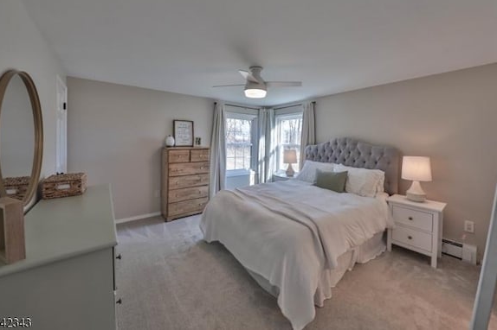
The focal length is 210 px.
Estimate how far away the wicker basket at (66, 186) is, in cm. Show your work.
Edges: (40, 187), (86, 182)
Real size ~ 40.1 cm
Size in pixels = sqrt((86 - 40)**2 + (187 - 182)**2) = 46 px
Depth = focal length * real size / size in pixels = 210 * 40.1 / 46 = 183.1 cm
